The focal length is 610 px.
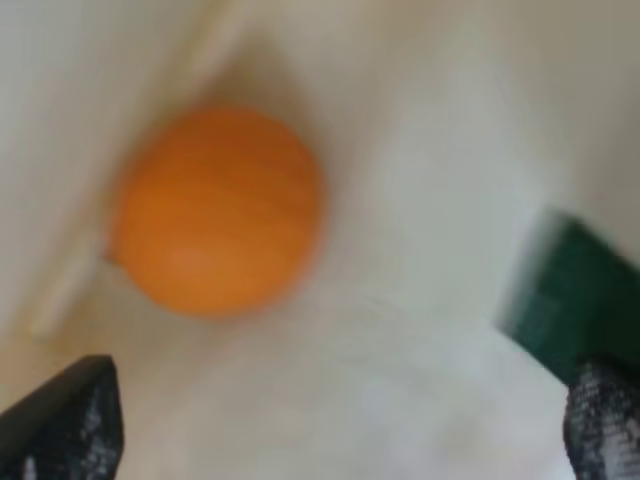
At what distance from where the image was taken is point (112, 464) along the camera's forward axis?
11.6 cm

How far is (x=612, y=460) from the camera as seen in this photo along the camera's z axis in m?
0.103

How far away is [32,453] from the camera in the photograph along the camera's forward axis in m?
0.088

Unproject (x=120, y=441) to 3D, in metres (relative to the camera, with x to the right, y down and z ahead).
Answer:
(-0.040, 0.039, 0.121)

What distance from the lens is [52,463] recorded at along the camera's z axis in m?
0.094

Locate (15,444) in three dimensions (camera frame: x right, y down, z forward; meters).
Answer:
(-0.043, 0.028, 0.085)

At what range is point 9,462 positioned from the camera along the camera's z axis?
0.082m

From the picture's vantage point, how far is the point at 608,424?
0.104m

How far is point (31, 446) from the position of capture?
88 millimetres

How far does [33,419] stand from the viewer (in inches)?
3.61

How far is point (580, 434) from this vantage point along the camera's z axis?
11.4 centimetres
